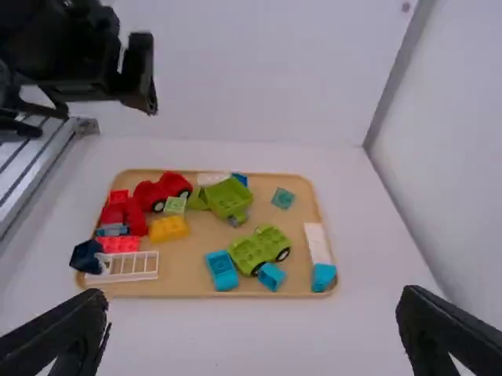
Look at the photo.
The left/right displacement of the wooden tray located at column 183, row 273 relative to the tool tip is 0.102 m to the left.
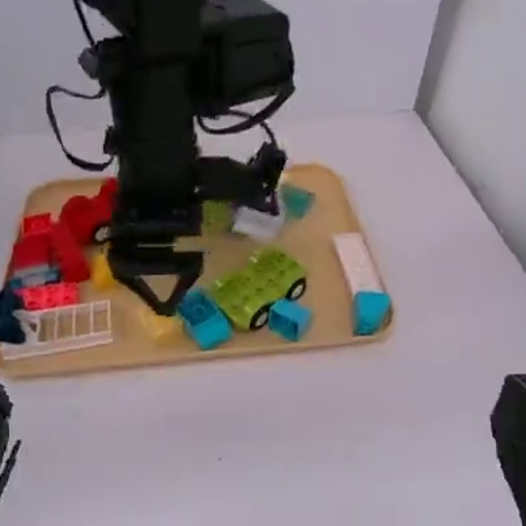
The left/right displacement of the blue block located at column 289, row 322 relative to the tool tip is 0.032 m to the right.
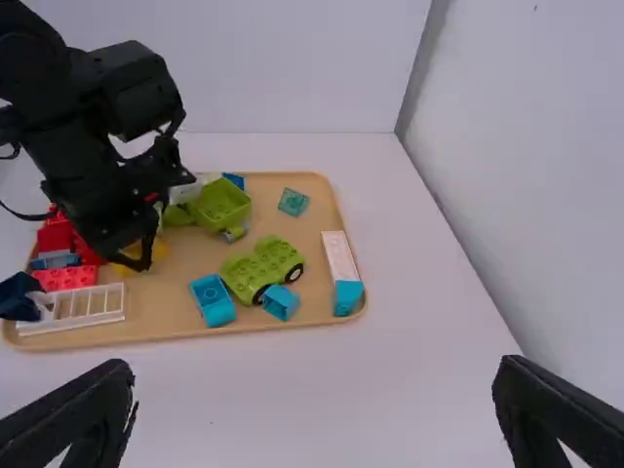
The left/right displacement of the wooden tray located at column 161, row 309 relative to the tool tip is 0.167 m to the left.
